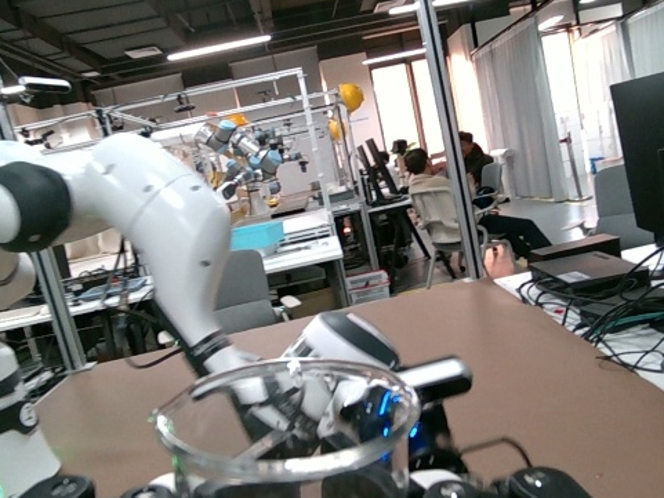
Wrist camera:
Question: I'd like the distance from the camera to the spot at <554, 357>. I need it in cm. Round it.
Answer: 92 centimeters

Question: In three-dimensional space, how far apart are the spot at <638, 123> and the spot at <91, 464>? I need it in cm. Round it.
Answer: 118 centimeters

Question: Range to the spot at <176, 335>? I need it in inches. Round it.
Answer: 21 inches

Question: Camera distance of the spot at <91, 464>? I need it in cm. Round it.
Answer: 91 centimeters

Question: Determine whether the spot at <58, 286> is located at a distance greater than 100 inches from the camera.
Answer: no

